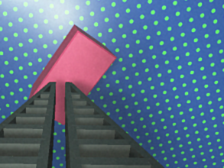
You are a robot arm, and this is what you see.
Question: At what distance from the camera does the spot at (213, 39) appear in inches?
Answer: approx. 10 in

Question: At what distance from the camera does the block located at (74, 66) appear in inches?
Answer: approx. 7 in

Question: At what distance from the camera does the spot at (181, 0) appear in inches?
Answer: approx. 9 in

